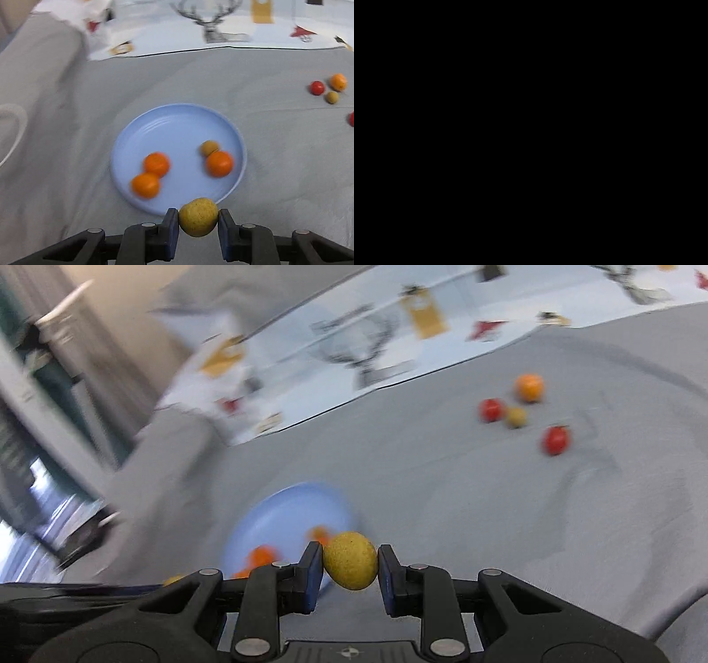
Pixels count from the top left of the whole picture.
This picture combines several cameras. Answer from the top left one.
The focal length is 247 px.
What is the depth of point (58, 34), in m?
0.384
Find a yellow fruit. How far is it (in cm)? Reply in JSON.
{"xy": [198, 217], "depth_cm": 13.5}
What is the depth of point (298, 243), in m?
0.087
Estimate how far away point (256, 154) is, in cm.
38.3
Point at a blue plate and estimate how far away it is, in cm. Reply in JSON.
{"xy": [174, 119], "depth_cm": 41.2}
